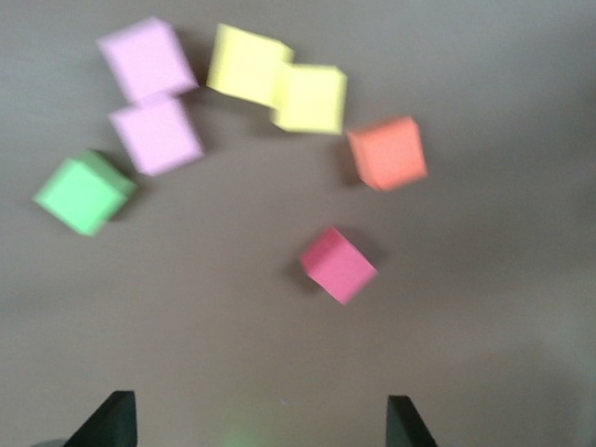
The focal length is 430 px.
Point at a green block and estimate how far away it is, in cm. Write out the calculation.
Position in the image: (85, 191)
Endpoints: (62, 220), (108, 164)
Span in pixels = √((108 - 62)² + (220 - 164)²) = 72 px
True span ≈ 7.9 cm
Depth = focal length · true span / span in pixels = 430 · 7.9 / 72 = 47.2 cm
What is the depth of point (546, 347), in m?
0.69
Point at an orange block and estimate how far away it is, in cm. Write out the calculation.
Position in the image: (387, 149)
Endpoints: (356, 164), (421, 146)
Span in pixels = √((421 - 356)² + (164 - 146)²) = 67 px
True span ≈ 7.5 cm
Depth = focal length · true span / span in pixels = 430 · 7.5 / 67 = 48.1 cm
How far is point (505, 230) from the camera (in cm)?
59.3
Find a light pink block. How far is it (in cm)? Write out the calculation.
Position in the image: (154, 129)
Endpoints: (142, 104), (172, 169)
Span in pixels = √((172 - 142)² + (169 - 104)²) = 72 px
True span ≈ 6.8 cm
Depth = focal length · true span / span in pixels = 430 · 6.8 / 72 = 40.6 cm
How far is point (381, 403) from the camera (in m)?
0.68
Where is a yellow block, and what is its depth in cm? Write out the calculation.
Position in the image: (247, 58)
Endpoints: (238, 97), (257, 35)
Span in pixels = √((257 - 238)² + (97 - 35)²) = 65 px
True span ≈ 6.0 cm
Depth = focal length · true span / span in pixels = 430 · 6.0 / 65 = 39.7 cm
